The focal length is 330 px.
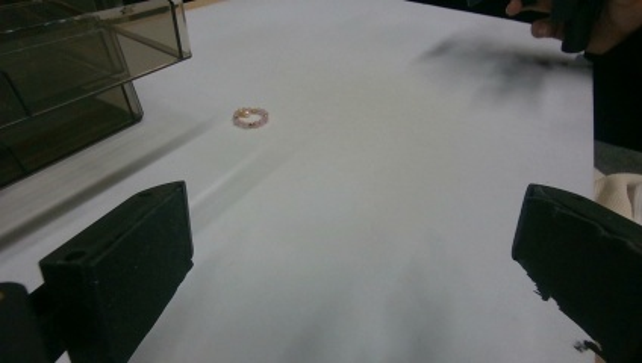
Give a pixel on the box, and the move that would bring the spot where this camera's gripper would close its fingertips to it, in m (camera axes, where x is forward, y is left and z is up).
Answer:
(68, 68), offset (0.023, 0.116, 0.055)

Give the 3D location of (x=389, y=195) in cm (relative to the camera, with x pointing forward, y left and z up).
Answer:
(20.2, -4.2, -0.9)

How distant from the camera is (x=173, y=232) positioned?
7.7 cm

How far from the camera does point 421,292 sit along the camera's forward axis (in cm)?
15.4

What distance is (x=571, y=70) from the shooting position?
1.195 ft

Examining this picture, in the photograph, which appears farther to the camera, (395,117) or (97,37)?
(395,117)

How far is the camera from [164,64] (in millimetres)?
167

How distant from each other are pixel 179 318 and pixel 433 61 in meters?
0.353

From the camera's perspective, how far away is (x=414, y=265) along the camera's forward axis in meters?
0.166

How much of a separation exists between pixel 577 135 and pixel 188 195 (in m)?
0.299

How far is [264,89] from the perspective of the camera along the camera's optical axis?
0.297m

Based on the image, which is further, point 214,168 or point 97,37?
point 214,168

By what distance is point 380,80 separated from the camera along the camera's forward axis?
322mm

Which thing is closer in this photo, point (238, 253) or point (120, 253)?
point (120, 253)

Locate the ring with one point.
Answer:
[250, 117]

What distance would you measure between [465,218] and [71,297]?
186 mm

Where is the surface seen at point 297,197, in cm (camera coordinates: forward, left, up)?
(19.7, 1.4, -0.9)

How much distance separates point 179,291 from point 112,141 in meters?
0.140

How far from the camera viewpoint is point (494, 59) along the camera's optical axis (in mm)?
377
